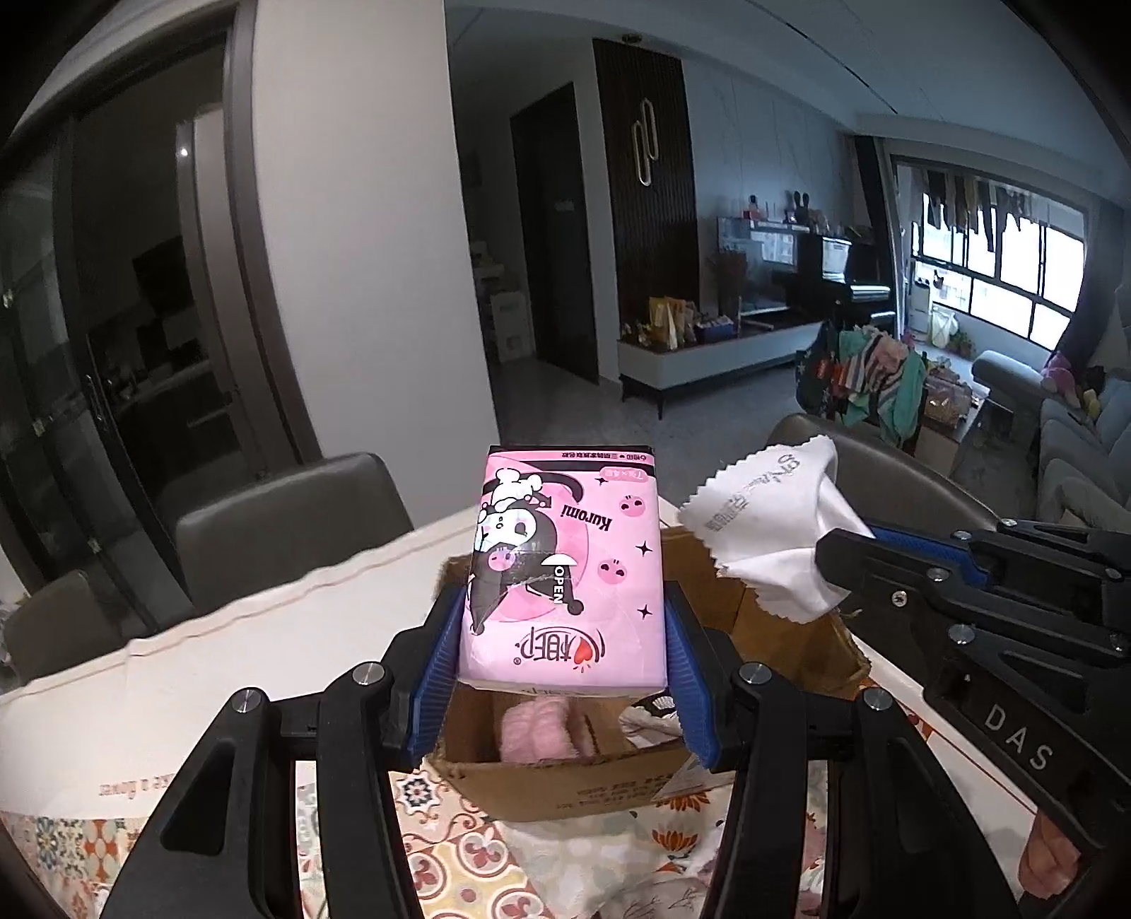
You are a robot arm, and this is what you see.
Query: Seen from the camera, does the pink tissue pack located at (x=563, y=611) have to move closer or farther to get over to the cardboard box located at (x=818, y=655)?
Result: Farther
Query: If the robot picked up the pink tissue pack located at (x=563, y=611), which horizontal direction would it need to carry it to reach the white cloth located at (x=763, y=514)?
Result: Right
Query: Determine if the cardboard box located at (x=818, y=655) sits right or left of the pink tissue pack located at (x=563, y=611) in the picture.
Result: Right
Query: To land on the cardboard box located at (x=818, y=655), should the white cloth located at (x=763, y=514) move up or down on screen?
Result: Down
Query: With respect to the cardboard box located at (x=818, y=655), where is the white cloth located at (x=763, y=514) in depth from the camera: closer or farther?
Result: Closer
